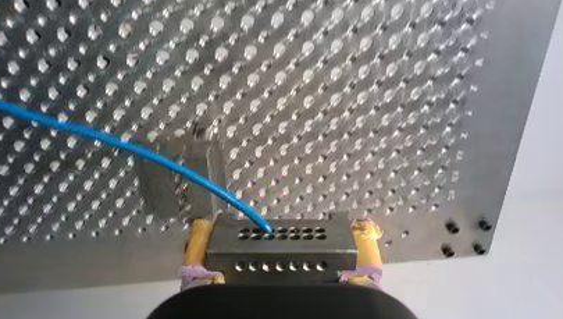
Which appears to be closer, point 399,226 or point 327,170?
point 327,170

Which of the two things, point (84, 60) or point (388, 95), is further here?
point (388, 95)

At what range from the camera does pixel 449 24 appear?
11.46 inches

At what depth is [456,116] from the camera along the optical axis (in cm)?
32.8

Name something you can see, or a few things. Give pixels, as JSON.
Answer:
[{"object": "holder", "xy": [159, 195]}, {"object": "blue cable", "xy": [92, 135]}, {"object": "connector", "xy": [281, 251]}]

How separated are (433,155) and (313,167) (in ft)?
0.322

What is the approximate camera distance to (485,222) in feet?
1.262

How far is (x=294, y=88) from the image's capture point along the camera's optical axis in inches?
12.18

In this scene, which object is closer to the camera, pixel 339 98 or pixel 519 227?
pixel 339 98

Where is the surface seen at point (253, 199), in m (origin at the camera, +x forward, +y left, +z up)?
(0.357, 0.024, -0.035)

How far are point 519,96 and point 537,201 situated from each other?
121mm

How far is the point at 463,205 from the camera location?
0.374m

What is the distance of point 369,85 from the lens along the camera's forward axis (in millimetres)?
311

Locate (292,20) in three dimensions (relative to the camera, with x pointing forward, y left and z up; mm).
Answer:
(284, -7, 93)

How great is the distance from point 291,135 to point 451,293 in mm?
257

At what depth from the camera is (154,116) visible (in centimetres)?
31.2

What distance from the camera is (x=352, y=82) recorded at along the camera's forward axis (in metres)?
0.311

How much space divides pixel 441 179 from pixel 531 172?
0.291 ft
